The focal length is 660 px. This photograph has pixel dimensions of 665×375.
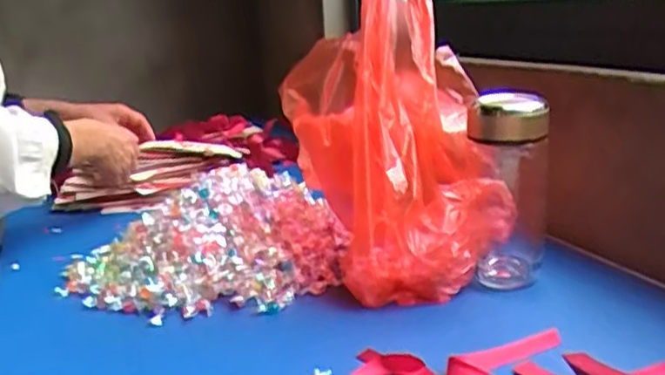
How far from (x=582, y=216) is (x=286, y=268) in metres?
0.343

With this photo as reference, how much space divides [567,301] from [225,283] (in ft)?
1.151

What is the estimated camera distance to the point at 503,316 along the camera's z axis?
66.7 cm

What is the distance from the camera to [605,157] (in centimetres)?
72.1

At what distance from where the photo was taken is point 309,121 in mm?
690

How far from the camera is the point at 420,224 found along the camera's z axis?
640mm

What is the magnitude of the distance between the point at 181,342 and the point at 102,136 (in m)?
0.382

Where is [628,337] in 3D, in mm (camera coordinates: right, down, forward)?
(302, 153, 672)

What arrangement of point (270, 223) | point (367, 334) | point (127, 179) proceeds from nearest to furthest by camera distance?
point (367, 334), point (270, 223), point (127, 179)

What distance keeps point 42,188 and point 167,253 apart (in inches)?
8.01

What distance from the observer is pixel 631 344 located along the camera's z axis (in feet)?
2.204

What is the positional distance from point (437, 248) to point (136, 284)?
31.7 centimetres

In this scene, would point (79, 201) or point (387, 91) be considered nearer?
point (387, 91)

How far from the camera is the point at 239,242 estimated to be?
72.1 cm

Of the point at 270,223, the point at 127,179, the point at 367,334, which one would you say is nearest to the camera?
the point at 367,334

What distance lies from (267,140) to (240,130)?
110mm

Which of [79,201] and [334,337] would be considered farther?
[79,201]

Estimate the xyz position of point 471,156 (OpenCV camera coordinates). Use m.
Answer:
(0.145, -0.032, 0.689)

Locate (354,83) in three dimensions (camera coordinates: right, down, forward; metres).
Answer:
(0.023, -0.108, 0.684)

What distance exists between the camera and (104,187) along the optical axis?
1.029m

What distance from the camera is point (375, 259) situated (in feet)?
2.086

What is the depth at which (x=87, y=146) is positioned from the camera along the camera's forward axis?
0.908m
